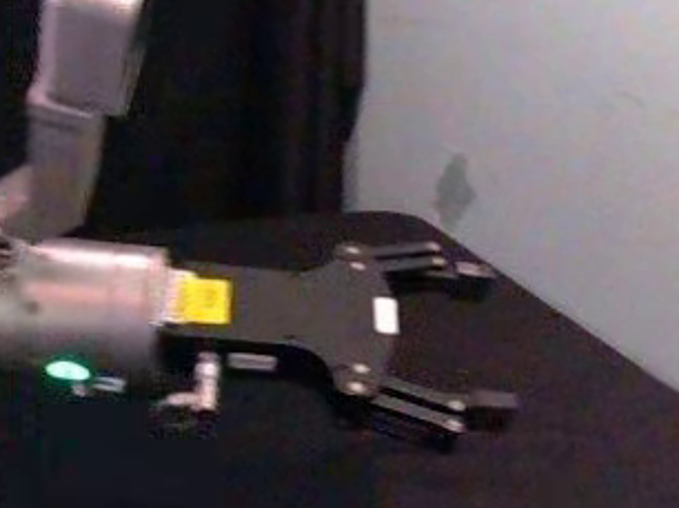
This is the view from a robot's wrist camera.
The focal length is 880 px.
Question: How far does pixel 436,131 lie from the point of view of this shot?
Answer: 33.8 inches.

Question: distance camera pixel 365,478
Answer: 19.0 inches.

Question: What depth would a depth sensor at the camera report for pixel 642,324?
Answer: 24.6 inches.

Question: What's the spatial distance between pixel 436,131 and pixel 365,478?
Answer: 17.9 inches.

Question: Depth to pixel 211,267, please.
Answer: 15.1 inches.

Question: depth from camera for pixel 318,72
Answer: 38.4 inches.

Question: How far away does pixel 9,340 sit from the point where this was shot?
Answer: 13.6 inches.

